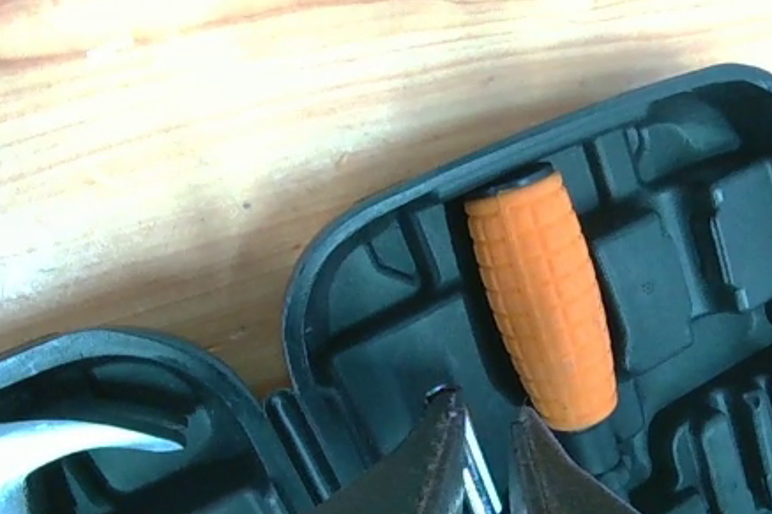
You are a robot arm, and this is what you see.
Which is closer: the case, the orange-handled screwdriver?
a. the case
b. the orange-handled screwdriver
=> b.
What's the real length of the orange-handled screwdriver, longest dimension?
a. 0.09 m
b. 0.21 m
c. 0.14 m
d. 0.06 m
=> d.
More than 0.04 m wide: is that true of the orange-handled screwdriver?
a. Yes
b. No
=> b.
